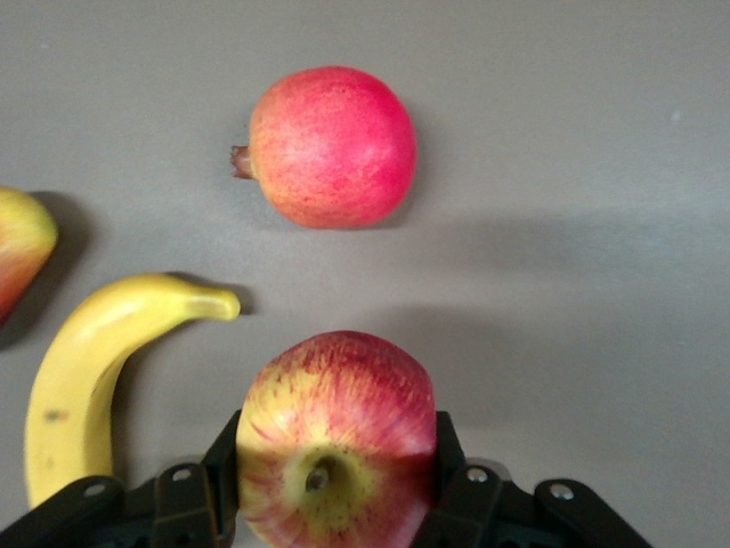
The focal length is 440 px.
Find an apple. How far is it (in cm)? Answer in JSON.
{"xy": [335, 436], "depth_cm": 12.2}
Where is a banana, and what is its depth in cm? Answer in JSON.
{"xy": [135, 308], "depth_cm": 22.8}
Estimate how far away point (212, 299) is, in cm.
23.5
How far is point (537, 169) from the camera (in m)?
0.241
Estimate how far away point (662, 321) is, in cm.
24.5
